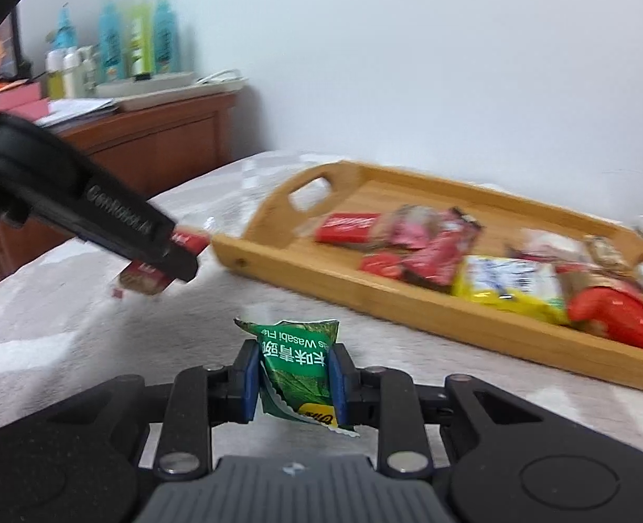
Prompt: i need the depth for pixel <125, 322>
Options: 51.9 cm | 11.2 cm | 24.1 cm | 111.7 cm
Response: 24.1 cm

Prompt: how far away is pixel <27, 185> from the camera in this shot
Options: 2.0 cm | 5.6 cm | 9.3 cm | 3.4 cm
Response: 9.3 cm

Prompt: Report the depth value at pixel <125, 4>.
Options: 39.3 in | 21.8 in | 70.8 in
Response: 21.8 in

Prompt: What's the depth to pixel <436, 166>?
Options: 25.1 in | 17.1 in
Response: 25.1 in

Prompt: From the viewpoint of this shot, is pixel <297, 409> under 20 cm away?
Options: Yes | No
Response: Yes

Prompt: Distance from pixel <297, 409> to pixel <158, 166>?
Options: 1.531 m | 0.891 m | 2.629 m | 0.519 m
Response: 0.519 m

